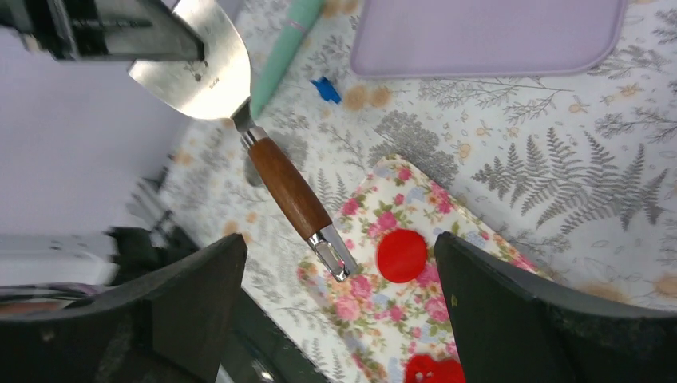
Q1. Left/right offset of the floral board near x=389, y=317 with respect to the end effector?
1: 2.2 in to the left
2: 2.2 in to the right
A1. 2

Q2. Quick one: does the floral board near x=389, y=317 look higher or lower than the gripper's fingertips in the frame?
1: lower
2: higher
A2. 1

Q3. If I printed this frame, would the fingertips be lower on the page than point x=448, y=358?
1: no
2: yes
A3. 1

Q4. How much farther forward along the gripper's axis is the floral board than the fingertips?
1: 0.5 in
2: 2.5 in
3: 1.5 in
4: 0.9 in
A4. 2

